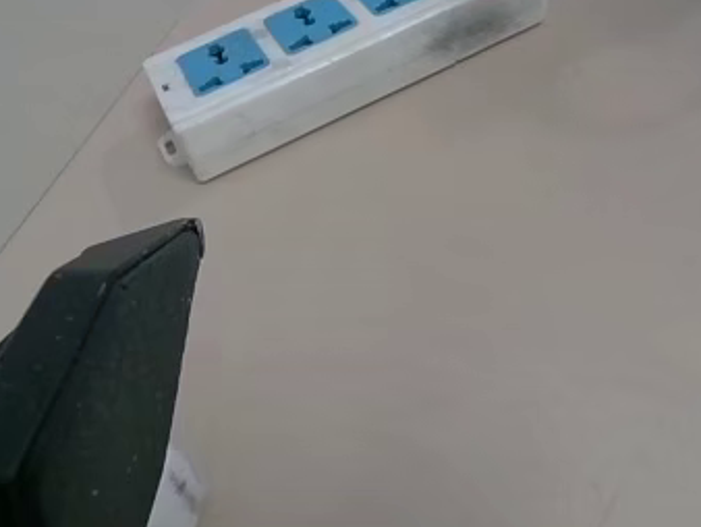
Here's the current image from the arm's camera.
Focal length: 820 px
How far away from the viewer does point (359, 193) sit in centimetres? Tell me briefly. Depth: 31.0 centimetres.
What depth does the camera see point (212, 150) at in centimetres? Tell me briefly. 32.3 centimetres from the camera.
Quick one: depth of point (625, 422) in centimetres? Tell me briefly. Estimated at 23.7 centimetres.
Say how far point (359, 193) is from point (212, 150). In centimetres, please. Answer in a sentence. It comes to 6.2 centimetres.
